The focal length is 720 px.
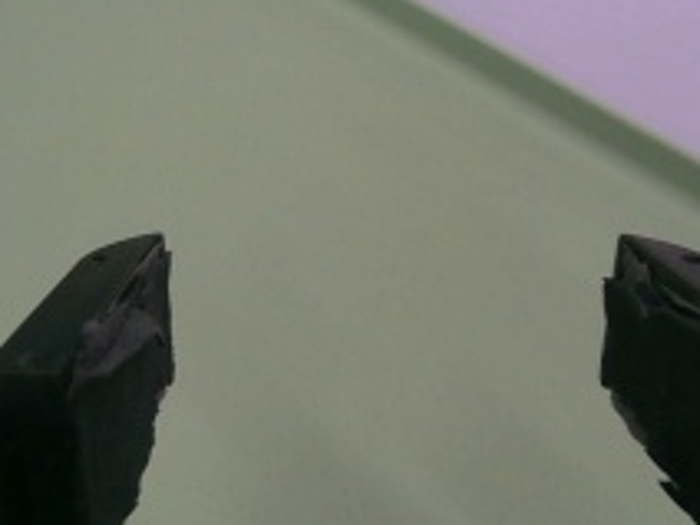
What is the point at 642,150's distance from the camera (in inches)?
8.45

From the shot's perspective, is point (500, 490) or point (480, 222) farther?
point (480, 222)

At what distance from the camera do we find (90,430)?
7.1 cm

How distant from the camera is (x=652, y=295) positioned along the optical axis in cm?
8.9

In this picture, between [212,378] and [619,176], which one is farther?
[619,176]

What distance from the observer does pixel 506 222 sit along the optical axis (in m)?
0.21

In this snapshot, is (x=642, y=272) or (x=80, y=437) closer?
(x=80, y=437)

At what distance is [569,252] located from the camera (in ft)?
0.67

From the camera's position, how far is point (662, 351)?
0.282ft

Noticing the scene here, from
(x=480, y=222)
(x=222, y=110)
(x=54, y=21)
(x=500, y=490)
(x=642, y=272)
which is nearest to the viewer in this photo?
(x=642, y=272)

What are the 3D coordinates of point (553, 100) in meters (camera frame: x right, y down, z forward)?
(0.064, -0.051, 0.227)

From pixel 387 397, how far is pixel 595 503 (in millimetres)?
54

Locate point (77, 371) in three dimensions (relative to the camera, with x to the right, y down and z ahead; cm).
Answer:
(-2.7, 1.1, 7.0)

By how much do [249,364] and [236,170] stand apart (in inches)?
2.62

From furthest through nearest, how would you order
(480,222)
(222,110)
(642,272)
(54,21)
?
(54,21)
(222,110)
(480,222)
(642,272)

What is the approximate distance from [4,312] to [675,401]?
17.3cm

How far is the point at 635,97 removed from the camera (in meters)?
0.24

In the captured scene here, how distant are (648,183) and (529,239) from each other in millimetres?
42

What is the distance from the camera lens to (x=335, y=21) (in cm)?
25.8

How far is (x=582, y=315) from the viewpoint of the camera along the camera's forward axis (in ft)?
0.64

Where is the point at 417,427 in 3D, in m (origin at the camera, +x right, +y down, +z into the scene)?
(0.016, 0.041, 0.178)

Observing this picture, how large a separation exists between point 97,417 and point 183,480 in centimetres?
10.6

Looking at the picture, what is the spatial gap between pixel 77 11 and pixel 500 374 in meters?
0.20
